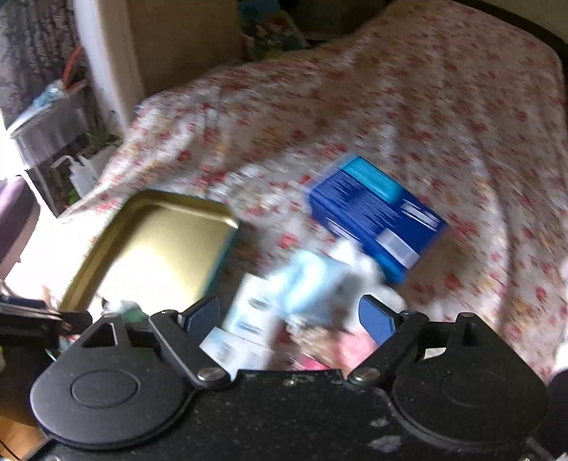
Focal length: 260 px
Check whether the distance from the camera to the pink plush at x=350, y=349 exceeds 5 inches. (Y/N)
Y
Say the depth of the light-blue soft toy at x=312, y=280. Give it in inches. A rough figure will do.
10
Work out how far the point at x=170, y=200 is from the camera's viewpoint. Give it in inches. A rough figure will do.
15
For this image, determine the depth of the tray at x=149, y=245. Give it in inches. A rough figure will do.
14
distance from camera to the point at x=252, y=208 in inches? A rough figure will do.
15
Camera distance of the point at x=267, y=182 in inches? A rough figure will do.
16
